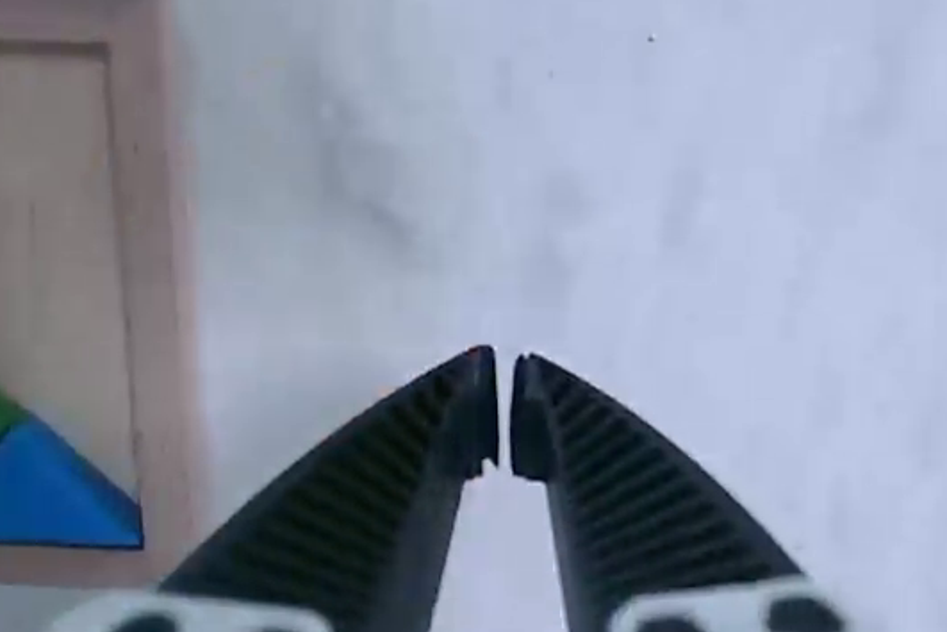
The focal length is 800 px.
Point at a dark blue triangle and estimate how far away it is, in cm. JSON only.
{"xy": [31, 493], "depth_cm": 16.0}
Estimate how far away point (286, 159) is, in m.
0.15
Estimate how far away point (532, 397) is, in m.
0.12
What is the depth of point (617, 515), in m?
0.09
